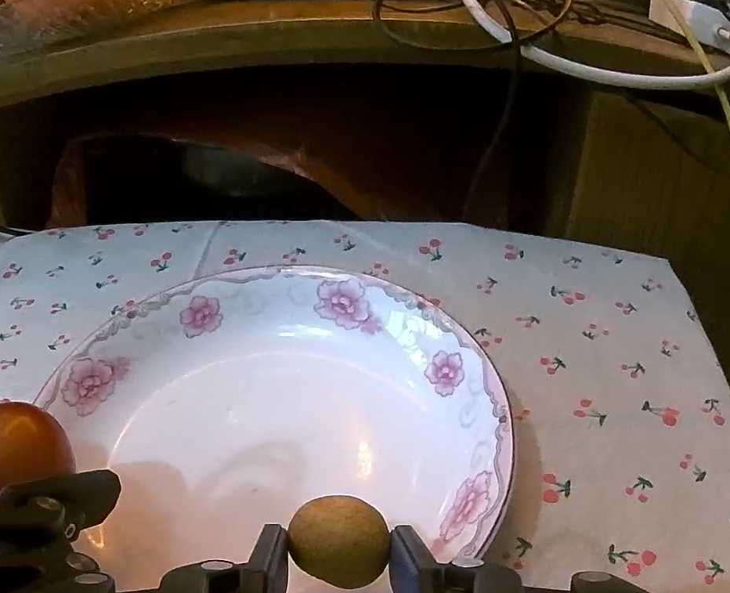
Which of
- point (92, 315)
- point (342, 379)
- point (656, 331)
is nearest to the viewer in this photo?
point (342, 379)

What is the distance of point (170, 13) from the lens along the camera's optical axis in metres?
0.338

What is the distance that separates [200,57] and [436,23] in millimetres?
126

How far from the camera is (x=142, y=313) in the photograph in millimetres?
246

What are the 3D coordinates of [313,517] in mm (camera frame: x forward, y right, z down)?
(132, -12, 53)

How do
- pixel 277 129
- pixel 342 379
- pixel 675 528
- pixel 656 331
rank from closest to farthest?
pixel 675 528 < pixel 342 379 < pixel 656 331 < pixel 277 129

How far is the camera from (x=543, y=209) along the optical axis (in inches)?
16.01

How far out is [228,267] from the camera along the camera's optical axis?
326 mm

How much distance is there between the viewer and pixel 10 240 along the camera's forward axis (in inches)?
14.32

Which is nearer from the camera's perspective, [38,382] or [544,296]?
[38,382]

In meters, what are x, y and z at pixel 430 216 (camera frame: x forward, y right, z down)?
(0.410, 0.046, -0.057)

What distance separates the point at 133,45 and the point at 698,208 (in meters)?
0.336

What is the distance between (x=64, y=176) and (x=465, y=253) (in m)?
0.297

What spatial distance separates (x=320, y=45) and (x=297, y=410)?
18.9 centimetres

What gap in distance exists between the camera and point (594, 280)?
0.310 meters

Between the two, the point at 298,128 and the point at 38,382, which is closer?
the point at 38,382

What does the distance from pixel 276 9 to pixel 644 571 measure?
1.112ft

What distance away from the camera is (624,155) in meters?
0.309

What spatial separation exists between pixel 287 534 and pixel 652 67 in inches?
11.61

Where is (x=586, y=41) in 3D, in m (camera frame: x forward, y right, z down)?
(0.277, 0.118, -0.141)

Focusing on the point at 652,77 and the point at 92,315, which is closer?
the point at 652,77

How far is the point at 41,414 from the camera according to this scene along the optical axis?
15.9 centimetres

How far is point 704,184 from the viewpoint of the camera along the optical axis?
30.0cm
